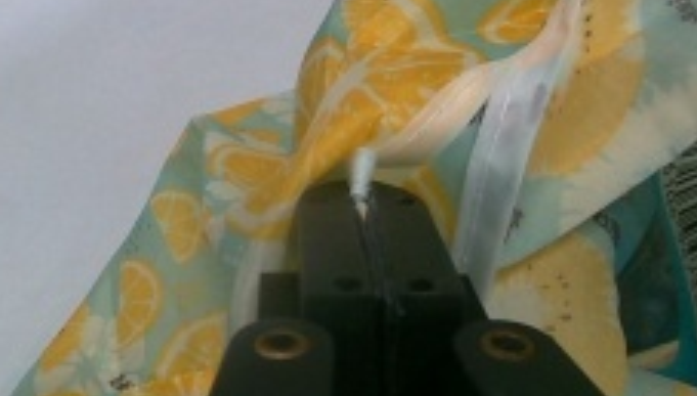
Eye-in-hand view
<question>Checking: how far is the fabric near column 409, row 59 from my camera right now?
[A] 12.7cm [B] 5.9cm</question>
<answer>[A]</answer>
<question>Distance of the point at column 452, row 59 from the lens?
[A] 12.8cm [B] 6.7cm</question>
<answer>[A]</answer>
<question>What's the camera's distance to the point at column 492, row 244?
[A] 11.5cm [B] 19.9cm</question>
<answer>[A]</answer>
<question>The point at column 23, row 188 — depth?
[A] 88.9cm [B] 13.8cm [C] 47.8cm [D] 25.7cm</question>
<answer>[D]</answer>
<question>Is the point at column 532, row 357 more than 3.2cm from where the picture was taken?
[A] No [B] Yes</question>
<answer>[B]</answer>
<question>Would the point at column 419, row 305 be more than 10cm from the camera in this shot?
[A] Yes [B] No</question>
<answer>[B]</answer>
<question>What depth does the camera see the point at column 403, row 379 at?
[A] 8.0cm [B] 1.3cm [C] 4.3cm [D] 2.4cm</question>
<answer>[A]</answer>
